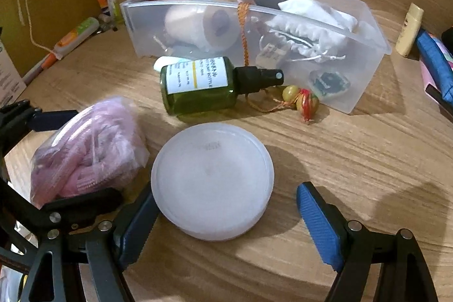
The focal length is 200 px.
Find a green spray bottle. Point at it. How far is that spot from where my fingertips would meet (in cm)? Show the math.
Where the fingertips would meet: pixel (229, 189), depth ≈ 12.9 cm
Green spray bottle: pixel (211, 83), depth ≈ 13.2 cm
Forward = object depth - fingertip depth = 13.2 - 12.9 = 0.3 cm
Right of the fingertips ≈ -1.3 cm
Down from the fingertips ≈ -7.0 cm
Distance = √(forward² + right² + down²) = √(0.3² + (-1.3)² + (-7.0)²) = 7.1 cm
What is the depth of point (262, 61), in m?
0.159
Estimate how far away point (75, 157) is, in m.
0.105
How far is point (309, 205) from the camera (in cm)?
9.3
